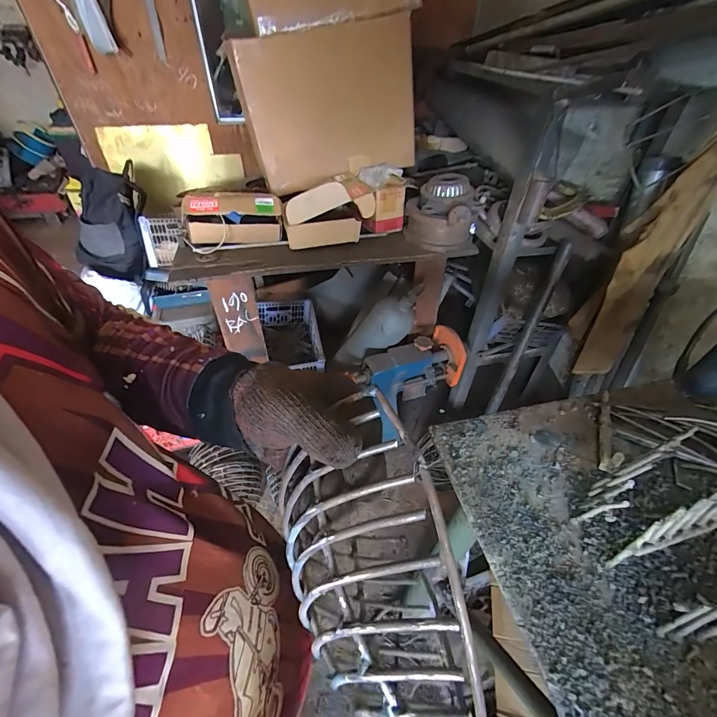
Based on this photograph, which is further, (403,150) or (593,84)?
(403,150)

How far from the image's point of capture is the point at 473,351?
4.436ft

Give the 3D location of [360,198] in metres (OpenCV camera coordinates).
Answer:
(0.005, -0.461, 1.047)

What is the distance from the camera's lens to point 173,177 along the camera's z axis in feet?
5.829

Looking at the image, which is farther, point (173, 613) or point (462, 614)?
point (173, 613)

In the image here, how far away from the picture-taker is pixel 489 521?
40.1 cm

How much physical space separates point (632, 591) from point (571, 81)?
1.023 meters

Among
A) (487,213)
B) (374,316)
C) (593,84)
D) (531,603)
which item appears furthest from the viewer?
(374,316)

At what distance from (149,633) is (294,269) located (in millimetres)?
905

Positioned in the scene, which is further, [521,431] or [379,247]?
[379,247]

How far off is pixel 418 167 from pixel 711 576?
166.5 centimetres

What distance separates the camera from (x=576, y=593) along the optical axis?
1.175 ft

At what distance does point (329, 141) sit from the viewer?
4.105 ft

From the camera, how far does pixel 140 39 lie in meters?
1.349

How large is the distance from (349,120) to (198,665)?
4.321 ft

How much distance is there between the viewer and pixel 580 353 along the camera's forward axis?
112.9cm

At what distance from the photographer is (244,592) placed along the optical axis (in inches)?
9.90

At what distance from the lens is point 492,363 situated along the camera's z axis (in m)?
1.393

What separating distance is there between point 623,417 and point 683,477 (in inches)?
3.65

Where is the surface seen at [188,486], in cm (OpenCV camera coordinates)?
(-13.0, 9.8, 28.0)

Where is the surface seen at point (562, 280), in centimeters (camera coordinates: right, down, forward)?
(71.4, -27.3, 127.3)

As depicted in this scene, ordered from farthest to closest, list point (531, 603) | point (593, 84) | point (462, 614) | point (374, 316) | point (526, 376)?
point (526, 376) → point (374, 316) → point (593, 84) → point (531, 603) → point (462, 614)

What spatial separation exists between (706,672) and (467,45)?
161.8cm
